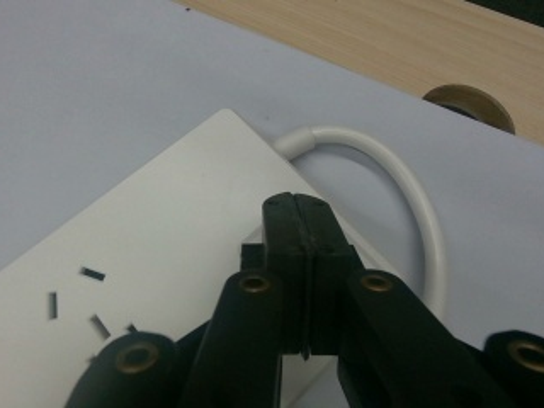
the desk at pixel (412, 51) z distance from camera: 20.3 cm
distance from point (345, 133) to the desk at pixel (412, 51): 9.1 cm
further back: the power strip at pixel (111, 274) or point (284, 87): point (284, 87)
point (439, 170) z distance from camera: 15.2 cm
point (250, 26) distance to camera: 20.4 cm
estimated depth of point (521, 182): 15.2 cm
